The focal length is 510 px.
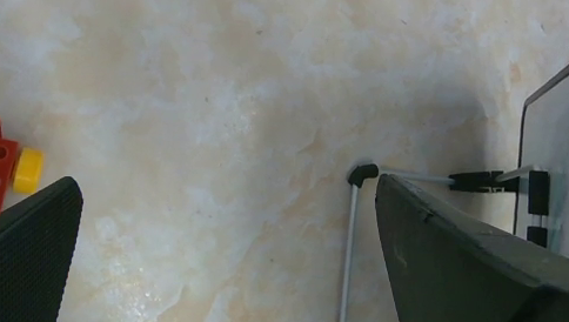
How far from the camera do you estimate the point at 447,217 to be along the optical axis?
11.3 cm

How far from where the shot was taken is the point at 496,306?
8.8cm

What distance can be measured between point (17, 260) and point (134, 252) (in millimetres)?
238

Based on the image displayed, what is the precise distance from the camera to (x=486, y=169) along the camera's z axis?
461 millimetres

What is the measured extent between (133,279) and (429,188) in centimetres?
24.7

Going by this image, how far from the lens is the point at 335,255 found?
0.396m

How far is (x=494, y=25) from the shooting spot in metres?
0.463

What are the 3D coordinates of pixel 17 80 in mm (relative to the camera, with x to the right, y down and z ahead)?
(-165, -49, 294)

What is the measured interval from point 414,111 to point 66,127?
0.887 ft

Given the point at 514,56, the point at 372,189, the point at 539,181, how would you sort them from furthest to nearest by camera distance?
the point at 514,56, the point at 372,189, the point at 539,181

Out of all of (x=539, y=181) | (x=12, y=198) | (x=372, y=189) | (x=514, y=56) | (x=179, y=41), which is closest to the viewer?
(x=12, y=198)

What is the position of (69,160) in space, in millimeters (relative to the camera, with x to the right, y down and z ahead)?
(-136, 0, 309)

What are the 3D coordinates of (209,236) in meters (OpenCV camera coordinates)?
(-0.052, 0.052, 0.352)

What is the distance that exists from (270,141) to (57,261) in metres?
0.253

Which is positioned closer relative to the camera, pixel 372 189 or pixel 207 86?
pixel 207 86

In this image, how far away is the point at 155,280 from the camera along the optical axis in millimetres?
336

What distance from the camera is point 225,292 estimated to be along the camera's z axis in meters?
0.358

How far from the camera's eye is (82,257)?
31.5 centimetres

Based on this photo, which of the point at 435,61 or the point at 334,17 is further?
the point at 435,61

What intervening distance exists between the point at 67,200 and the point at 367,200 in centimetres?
30.4

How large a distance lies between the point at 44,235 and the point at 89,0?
0.242 m

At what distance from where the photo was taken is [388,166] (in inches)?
16.35

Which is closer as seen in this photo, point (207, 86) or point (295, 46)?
point (207, 86)
